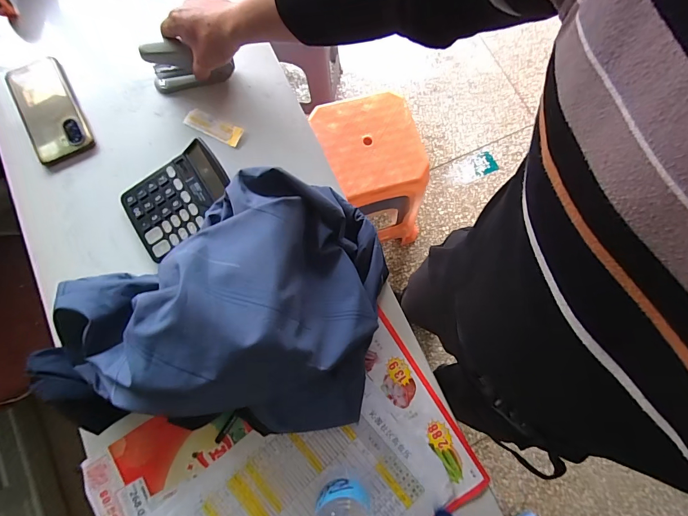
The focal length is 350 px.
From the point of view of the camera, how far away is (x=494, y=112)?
1490 mm

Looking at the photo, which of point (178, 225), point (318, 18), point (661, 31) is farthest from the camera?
point (178, 225)

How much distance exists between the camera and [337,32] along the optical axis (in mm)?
389

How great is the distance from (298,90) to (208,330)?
1368 mm

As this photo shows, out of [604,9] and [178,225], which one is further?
[178,225]

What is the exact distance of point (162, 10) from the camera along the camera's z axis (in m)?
1.031

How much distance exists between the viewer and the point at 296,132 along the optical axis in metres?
0.537

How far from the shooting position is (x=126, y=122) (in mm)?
526

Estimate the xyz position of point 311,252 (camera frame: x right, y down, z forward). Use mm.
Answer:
(-37, -6, 403)

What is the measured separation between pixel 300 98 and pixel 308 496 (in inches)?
55.94

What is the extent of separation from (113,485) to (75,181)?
39.5 centimetres

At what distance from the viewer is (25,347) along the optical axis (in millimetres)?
849

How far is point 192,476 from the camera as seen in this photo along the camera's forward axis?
16.60 inches

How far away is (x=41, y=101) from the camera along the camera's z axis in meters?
0.512

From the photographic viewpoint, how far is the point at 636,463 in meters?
0.265

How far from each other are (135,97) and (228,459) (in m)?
0.524

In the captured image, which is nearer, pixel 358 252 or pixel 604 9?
pixel 604 9

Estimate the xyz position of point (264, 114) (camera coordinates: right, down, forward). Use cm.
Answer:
(-11.7, -21.3, 52.6)

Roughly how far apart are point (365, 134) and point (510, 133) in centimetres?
84.8

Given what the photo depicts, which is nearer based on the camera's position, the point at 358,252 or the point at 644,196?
the point at 644,196

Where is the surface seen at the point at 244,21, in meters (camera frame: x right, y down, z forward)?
(-0.113, -0.268, 0.402)

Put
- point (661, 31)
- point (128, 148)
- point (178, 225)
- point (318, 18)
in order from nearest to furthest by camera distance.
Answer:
point (661, 31) < point (318, 18) < point (178, 225) < point (128, 148)

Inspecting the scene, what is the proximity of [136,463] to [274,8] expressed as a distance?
54.8cm
